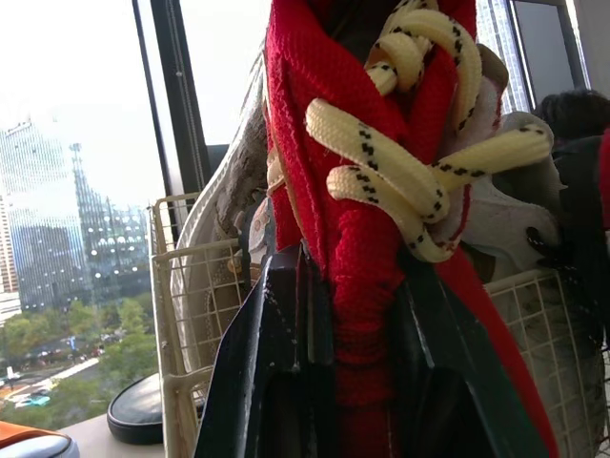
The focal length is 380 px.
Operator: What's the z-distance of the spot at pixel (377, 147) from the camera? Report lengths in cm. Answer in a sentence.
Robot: The z-distance from the camera to the spot at pixel (377, 147) is 6.3 centimeters.
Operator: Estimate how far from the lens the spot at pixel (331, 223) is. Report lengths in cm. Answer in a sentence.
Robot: The spot at pixel (331, 223) has a depth from the camera of 7.0 centimeters.
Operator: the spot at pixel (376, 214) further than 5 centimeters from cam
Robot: yes
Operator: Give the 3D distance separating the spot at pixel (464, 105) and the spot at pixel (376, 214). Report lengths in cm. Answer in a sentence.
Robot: The distance separating the spot at pixel (464, 105) and the spot at pixel (376, 214) is roughly 3.0 centimeters.
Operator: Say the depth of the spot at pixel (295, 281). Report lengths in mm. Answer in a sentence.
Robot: The range from the camera to the spot at pixel (295, 281) is 67 millimeters.
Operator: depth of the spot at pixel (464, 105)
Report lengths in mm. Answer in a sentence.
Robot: In camera coordinates, the spot at pixel (464, 105) has a depth of 73 millimeters.
